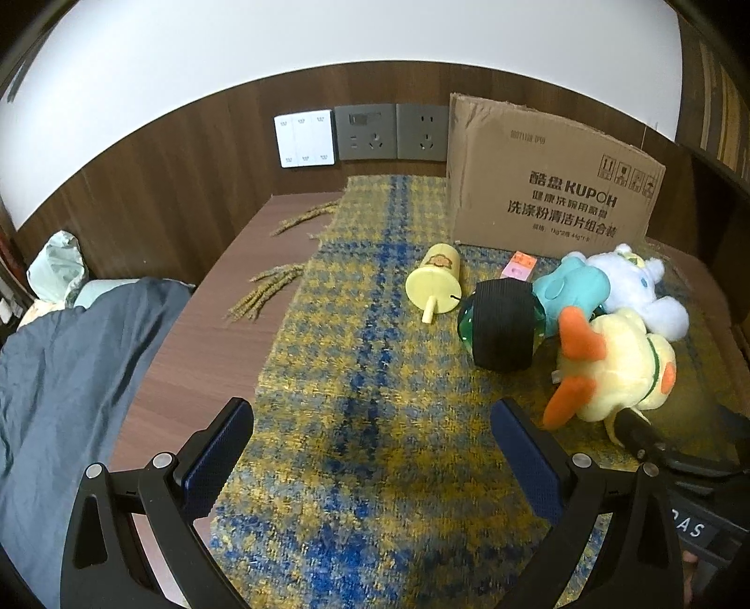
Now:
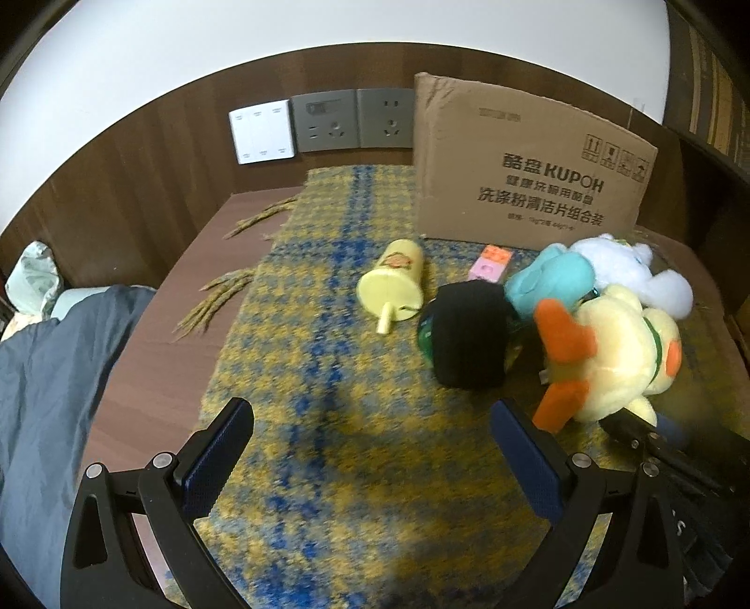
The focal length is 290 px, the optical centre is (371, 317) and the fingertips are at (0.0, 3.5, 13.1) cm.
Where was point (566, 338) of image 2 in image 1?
[582, 341]
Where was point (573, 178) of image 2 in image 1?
[590, 194]
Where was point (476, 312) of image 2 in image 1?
[508, 306]
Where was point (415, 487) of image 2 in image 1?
[457, 451]
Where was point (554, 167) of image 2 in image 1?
[573, 184]
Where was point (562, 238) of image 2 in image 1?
[580, 248]
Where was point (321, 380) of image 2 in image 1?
[373, 361]
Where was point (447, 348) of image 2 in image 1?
[484, 335]
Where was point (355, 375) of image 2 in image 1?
[403, 357]
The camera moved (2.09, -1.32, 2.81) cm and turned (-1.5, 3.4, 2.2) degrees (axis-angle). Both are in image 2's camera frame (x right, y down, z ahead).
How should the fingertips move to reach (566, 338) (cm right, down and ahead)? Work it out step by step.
Same point in image 1: (582, 341)
Lens distortion: too large to triangulate
Depth by eye ≈ 11.4 cm
Right of the camera ≈ 9.2 cm
Down from the camera ≈ 1.0 cm
From the fingertips = (right, down, depth) − fingertips = (9.2, 1.0, 11.4) − (0.0, 3.5, 13.1) = (9.2, -2.5, -1.7) cm
Would the fingertips close on that exact spot? no
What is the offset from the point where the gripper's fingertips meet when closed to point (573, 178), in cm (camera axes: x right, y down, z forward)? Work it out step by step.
Same point in image 1: (590, 194)
Lens distortion: too large to triangulate
Depth by eye ≈ 18.0 cm
Right of the camera ≈ 17.1 cm
Down from the camera ≈ -11.8 cm
From the fingertips = (right, down, depth) − fingertips = (17.1, -11.8, 18.0) − (0.0, 3.5, 13.1) = (17.1, -15.3, 4.9) cm
Would the fingertips close on that exact spot? no
